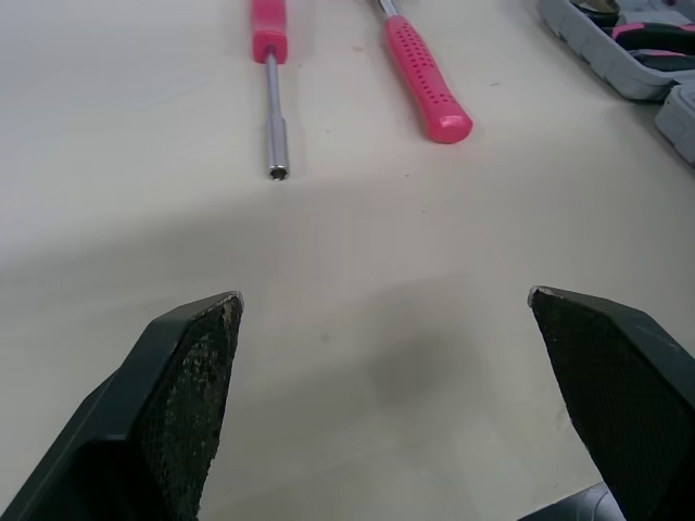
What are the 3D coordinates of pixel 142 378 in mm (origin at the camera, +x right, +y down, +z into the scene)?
(-30, 17, 61)

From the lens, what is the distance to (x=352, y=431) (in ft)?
0.404

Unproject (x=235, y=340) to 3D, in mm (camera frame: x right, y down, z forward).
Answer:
(-26, 18, 97)

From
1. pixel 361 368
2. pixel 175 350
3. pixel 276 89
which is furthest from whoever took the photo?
pixel 276 89

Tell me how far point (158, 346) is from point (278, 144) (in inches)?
4.85

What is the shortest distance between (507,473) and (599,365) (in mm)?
65

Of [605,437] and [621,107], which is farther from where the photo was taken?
[621,107]

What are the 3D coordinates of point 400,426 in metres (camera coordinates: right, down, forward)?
(0.014, 0.049, 0.126)

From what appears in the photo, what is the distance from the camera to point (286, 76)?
0.204 metres

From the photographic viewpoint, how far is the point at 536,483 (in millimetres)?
125

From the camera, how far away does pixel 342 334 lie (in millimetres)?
138

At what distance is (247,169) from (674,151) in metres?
0.212

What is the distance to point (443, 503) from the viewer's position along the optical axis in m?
0.119

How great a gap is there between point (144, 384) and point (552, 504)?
120mm

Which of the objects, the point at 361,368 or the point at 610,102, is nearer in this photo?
the point at 361,368

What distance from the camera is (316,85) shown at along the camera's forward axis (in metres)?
0.204

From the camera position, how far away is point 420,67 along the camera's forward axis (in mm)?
205

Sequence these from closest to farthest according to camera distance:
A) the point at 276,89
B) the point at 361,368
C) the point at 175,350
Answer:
the point at 175,350 → the point at 361,368 → the point at 276,89

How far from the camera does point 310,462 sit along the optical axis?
0.116 m

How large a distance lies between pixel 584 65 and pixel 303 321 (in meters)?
0.234

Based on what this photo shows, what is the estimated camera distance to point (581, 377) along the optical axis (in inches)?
3.27

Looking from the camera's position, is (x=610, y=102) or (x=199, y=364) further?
(x=610, y=102)
